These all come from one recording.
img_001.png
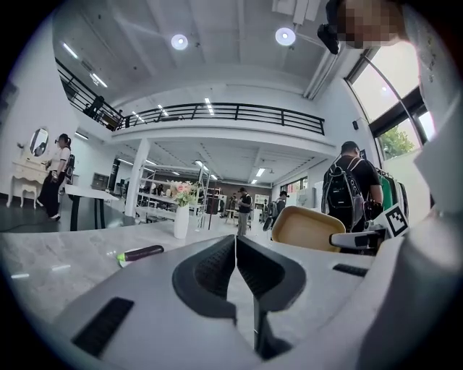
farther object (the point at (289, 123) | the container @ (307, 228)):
The point at (289, 123).
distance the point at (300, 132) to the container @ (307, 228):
273 cm.
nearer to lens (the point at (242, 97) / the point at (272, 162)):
The point at (242, 97).
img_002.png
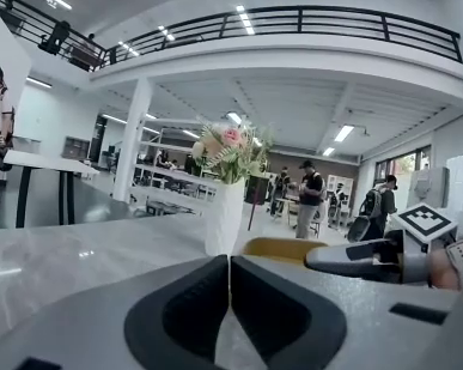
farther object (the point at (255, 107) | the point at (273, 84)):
The point at (255, 107).
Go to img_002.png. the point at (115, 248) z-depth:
33 cm.
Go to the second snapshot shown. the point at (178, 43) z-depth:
284 cm.
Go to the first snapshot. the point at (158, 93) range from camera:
350 cm.
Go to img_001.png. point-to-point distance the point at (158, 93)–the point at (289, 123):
556 cm.
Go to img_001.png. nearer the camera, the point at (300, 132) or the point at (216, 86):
The point at (300, 132).
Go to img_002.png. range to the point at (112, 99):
445 cm.
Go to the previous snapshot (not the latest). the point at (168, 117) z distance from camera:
294 cm.
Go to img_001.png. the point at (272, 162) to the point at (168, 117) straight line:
391 cm.
